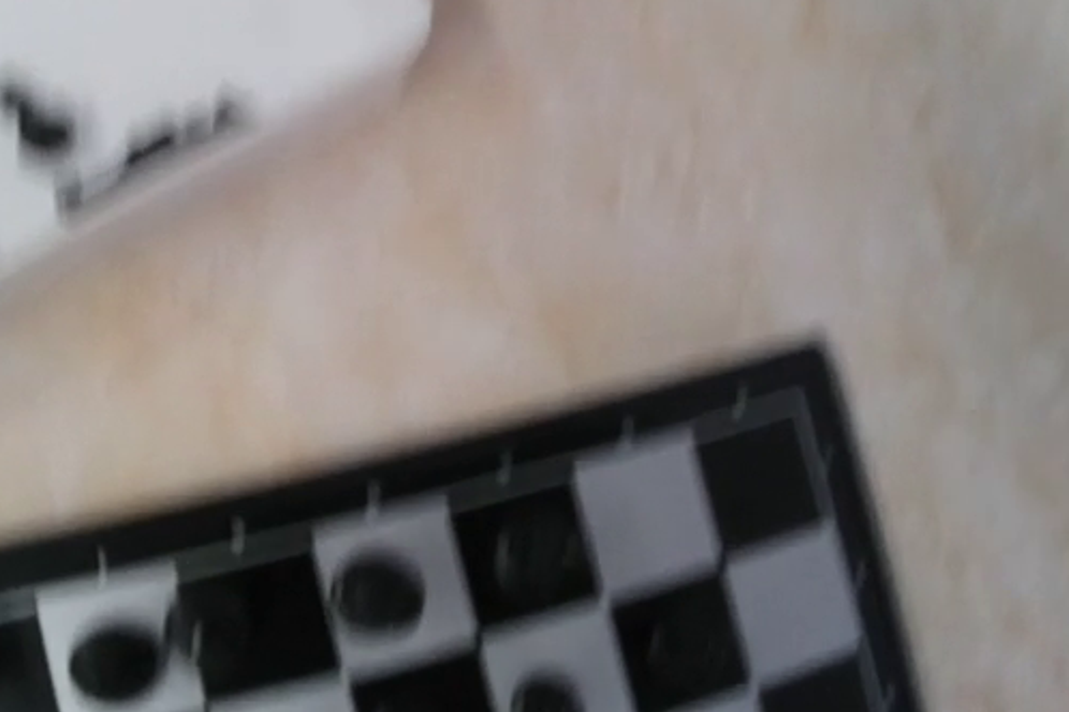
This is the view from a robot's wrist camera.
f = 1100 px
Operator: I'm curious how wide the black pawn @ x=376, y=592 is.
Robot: It measures about 2.1 cm.
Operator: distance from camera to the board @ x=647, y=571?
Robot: Around 25.1 cm.
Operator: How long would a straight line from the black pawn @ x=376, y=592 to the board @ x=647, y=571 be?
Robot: It comes to 6.5 cm.
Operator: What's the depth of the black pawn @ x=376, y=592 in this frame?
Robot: Its depth is about 24.0 cm.
